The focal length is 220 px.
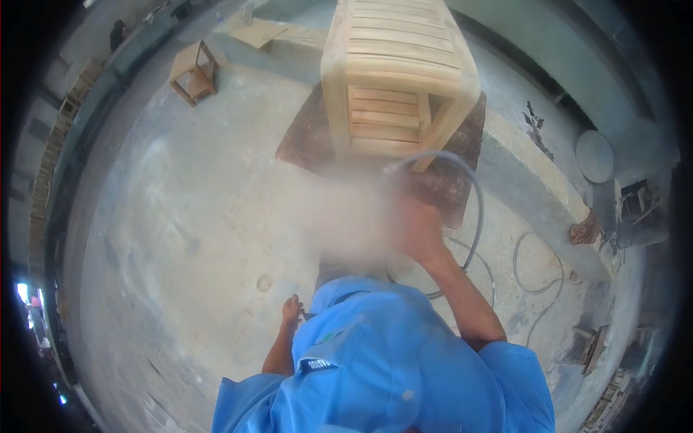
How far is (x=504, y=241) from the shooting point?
1.35 m

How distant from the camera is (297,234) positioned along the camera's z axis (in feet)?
4.50

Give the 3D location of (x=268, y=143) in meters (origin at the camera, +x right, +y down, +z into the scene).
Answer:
(-0.583, -0.536, 1.473)

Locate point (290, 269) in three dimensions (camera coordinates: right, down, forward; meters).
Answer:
(-0.373, 0.327, 1.344)

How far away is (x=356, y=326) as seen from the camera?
0.29 m

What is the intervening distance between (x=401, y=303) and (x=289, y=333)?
297 mm

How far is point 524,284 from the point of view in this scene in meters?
1.27

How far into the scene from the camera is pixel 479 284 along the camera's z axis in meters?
1.31

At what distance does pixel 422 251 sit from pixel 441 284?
63mm

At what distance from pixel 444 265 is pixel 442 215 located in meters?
0.46

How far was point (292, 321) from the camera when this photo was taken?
0.55m

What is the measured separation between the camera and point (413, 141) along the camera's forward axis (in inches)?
25.06

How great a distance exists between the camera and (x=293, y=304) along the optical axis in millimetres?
627

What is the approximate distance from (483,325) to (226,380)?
451mm

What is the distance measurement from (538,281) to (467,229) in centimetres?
87.3

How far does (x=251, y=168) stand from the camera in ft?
4.72

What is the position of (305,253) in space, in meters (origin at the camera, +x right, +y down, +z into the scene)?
(-0.272, 0.220, 1.349)

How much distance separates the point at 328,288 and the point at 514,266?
4.963ft
